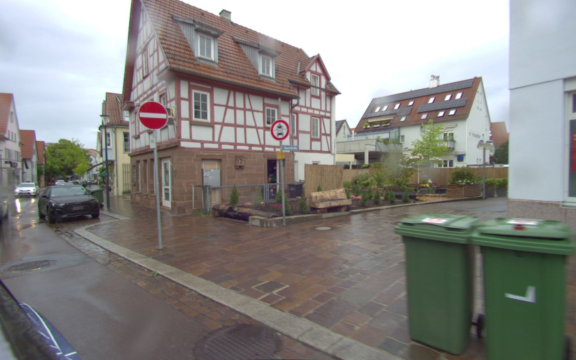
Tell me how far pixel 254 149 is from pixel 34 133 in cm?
6730

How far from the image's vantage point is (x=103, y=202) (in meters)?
17.4

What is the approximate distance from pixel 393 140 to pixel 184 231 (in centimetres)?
3715

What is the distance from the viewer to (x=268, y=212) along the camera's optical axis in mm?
9754

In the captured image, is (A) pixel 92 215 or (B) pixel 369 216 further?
(A) pixel 92 215

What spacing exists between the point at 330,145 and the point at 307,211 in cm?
1154

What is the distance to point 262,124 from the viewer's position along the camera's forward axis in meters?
14.8

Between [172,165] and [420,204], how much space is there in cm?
1045

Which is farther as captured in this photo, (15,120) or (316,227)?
(15,120)

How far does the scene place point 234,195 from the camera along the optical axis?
13.7m

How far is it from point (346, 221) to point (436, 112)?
3756 cm

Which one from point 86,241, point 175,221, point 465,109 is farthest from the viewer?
point 465,109

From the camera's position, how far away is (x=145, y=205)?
1576 centimetres

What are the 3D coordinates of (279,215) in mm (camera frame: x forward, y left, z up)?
(8709, 116, -1033)

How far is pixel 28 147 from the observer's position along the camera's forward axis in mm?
58297

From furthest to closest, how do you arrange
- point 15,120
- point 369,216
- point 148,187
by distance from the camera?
point 15,120 → point 148,187 → point 369,216

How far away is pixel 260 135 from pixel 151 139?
526 cm

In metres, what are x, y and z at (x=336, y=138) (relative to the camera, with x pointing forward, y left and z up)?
(20.71, -3.64, 2.73)

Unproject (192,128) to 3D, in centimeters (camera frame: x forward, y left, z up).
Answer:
(1232, 376, 200)

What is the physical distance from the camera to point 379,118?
155ft

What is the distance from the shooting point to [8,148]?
1756 inches

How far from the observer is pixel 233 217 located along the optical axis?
1009cm

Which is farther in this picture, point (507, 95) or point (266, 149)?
point (266, 149)
